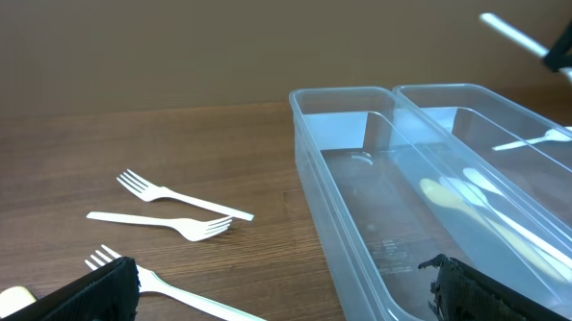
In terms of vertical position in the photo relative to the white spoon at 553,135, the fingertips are further down.
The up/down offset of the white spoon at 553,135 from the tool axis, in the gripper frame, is 5 centimeters down.
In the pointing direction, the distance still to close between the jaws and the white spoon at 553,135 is 23 centimeters.
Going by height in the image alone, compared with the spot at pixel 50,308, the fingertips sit higher.
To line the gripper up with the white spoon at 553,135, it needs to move 28 centimeters to the right.
